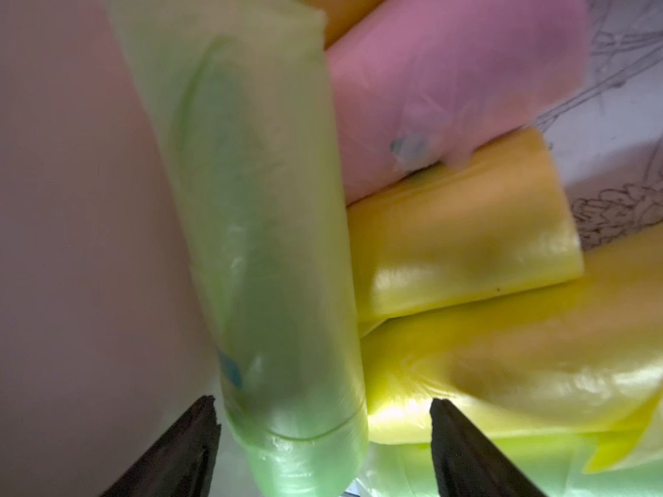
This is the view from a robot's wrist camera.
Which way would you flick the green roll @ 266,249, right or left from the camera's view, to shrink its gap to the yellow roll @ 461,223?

Right

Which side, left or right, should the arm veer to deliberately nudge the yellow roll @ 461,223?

Right

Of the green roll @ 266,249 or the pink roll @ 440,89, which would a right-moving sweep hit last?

The pink roll

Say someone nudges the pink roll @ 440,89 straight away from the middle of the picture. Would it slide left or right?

Right

